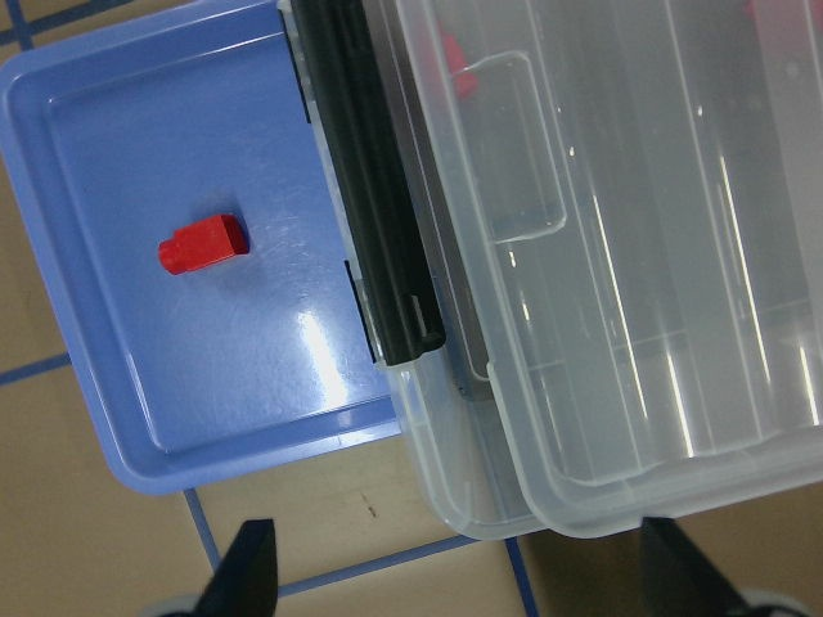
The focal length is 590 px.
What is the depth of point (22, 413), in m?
0.477
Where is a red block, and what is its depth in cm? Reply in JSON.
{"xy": [210, 241], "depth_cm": 42.7}
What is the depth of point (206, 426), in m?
0.476
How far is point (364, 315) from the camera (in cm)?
30.0
